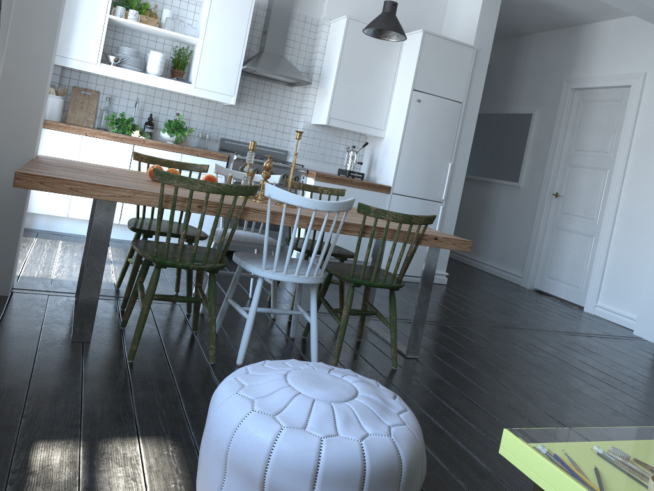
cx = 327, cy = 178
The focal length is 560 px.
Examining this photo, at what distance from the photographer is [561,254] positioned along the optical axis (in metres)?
6.25

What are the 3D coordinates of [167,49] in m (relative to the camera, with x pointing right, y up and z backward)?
(-1.47, 1.19, -5.19)

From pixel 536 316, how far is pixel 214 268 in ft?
11.7

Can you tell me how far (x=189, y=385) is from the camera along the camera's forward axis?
2254 millimetres

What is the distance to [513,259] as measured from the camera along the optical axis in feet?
22.4

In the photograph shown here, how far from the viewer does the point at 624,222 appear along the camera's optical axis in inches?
218

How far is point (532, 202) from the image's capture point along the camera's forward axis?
6692mm

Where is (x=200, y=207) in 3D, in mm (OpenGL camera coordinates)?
(-553, -127, -2467)

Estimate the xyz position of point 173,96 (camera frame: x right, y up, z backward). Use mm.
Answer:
(-1434, 760, -5251)

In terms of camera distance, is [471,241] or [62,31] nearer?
[471,241]

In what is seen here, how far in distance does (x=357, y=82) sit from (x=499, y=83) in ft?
9.97

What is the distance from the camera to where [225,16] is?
4.99 meters

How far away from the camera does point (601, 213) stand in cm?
587

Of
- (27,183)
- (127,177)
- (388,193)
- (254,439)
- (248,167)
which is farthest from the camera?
(388,193)

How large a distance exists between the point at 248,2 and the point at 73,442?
162 inches

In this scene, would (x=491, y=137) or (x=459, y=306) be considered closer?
(x=459, y=306)

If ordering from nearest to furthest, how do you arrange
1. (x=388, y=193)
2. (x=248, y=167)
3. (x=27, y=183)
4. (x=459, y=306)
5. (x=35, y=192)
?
(x=27, y=183) < (x=248, y=167) < (x=35, y=192) < (x=459, y=306) < (x=388, y=193)

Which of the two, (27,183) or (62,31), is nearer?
(27,183)

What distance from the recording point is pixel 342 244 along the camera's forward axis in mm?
5158

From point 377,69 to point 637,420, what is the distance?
363 cm

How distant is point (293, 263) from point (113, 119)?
256cm

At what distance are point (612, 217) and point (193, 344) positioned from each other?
4591 mm

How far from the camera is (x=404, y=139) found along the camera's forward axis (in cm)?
529
